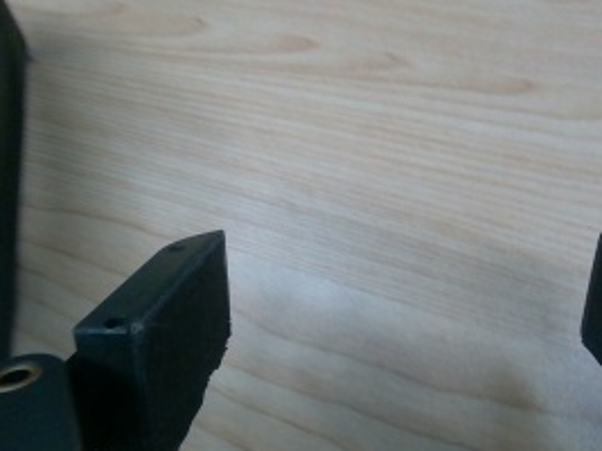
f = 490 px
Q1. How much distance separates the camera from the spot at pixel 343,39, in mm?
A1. 194 millimeters

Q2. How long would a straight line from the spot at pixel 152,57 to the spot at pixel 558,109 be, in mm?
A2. 155 millimeters

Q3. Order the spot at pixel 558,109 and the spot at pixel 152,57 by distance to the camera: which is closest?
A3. the spot at pixel 558,109

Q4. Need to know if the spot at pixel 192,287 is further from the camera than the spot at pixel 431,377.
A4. no

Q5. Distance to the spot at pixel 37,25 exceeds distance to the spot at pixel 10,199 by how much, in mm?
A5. 62 millimeters

